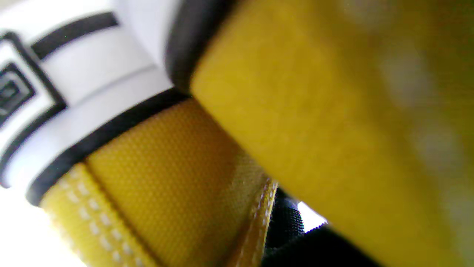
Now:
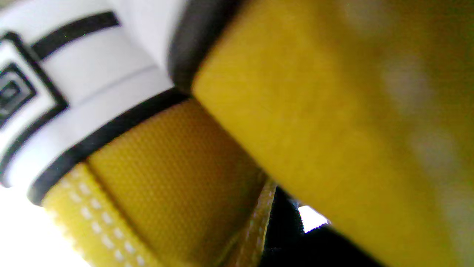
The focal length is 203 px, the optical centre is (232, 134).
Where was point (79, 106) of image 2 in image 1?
moved
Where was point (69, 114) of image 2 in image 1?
moved
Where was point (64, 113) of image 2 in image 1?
moved
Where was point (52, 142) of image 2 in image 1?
moved
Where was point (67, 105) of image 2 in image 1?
moved
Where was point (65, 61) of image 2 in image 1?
moved
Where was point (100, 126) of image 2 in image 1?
moved
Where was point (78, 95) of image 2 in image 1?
moved
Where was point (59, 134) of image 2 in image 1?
moved
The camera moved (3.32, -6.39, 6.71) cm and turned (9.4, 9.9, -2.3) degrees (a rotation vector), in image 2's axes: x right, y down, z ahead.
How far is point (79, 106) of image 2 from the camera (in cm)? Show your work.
Match in image 1: it moved, so can't triangulate
Depth by eye ≈ 5.5 cm
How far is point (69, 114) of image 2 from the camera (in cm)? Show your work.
Match in image 1: it moved, so can't triangulate
Depth by eye ≈ 5.5 cm
